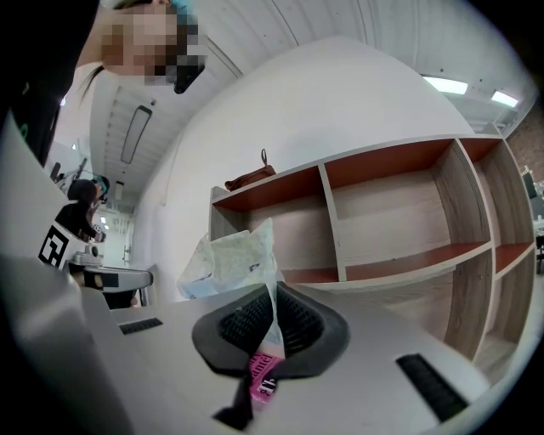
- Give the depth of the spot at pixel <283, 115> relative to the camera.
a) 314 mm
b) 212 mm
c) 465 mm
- c) 465 mm
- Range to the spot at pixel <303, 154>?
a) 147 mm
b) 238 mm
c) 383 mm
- c) 383 mm
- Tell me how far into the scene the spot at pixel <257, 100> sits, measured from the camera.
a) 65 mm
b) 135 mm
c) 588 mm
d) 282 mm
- c) 588 mm
